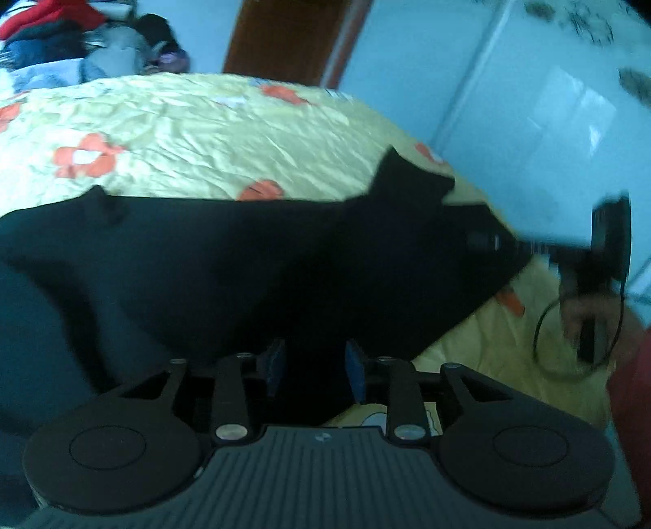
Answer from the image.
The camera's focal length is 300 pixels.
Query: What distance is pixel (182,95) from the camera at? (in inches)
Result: 16.1in
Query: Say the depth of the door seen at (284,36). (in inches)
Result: 71.0in
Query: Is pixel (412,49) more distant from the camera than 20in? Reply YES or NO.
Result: YES
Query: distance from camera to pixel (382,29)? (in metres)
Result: 1.007m
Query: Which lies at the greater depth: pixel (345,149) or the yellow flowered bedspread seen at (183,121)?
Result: Pixel (345,149)
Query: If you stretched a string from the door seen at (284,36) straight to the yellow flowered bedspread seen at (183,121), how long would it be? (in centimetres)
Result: 218.8cm
